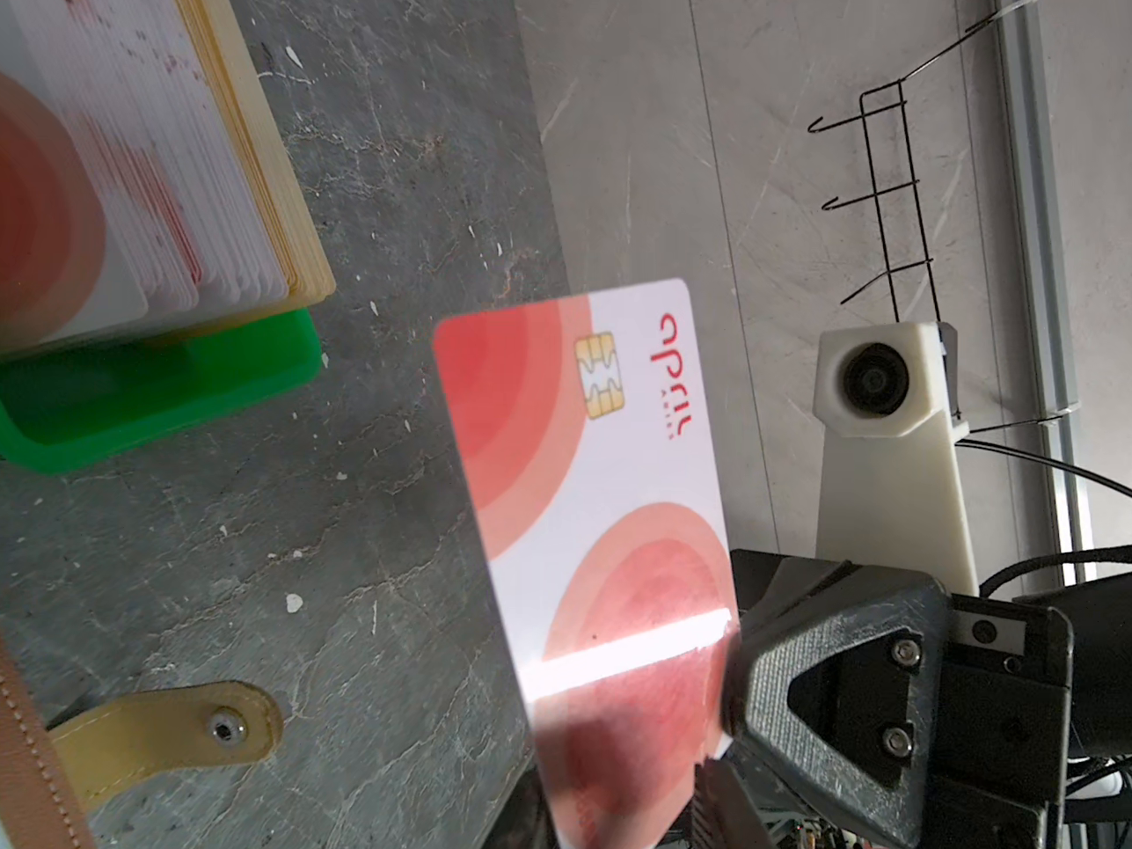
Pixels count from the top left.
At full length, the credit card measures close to 84 mm.
